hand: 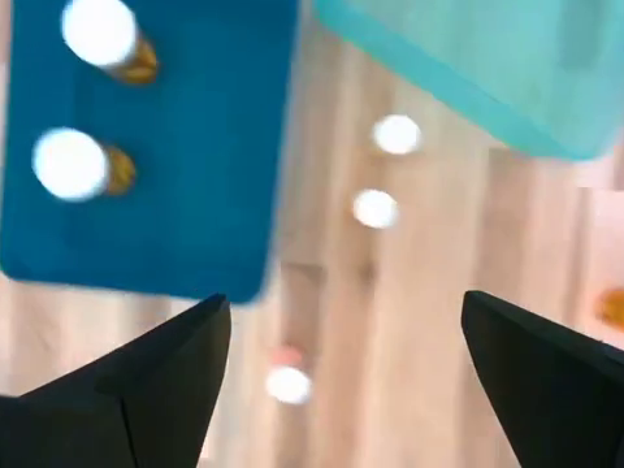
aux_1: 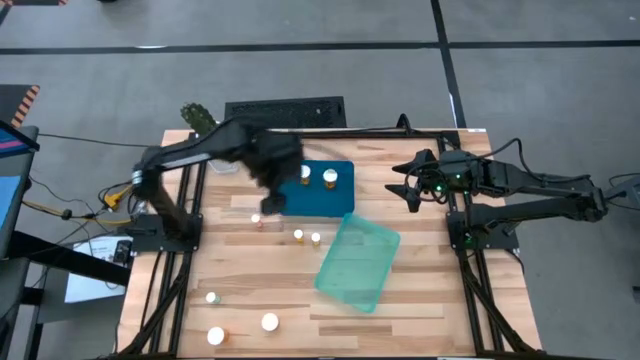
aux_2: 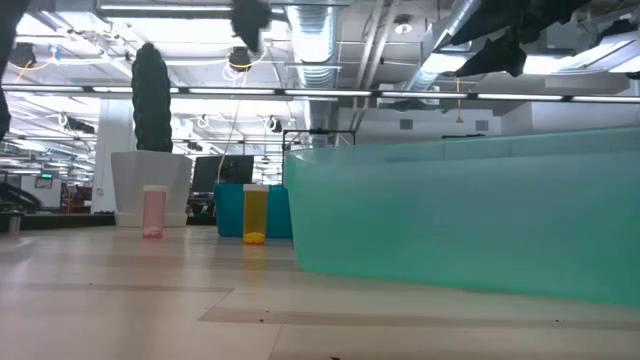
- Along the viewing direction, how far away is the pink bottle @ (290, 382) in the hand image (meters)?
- 0.329 m
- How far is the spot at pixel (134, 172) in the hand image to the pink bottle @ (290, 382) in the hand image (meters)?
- 0.219 m
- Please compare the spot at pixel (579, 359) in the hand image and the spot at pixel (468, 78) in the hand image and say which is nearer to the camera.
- the spot at pixel (579, 359) in the hand image
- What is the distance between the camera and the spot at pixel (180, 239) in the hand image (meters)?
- 0.368 m
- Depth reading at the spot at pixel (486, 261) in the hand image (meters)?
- 0.382 m
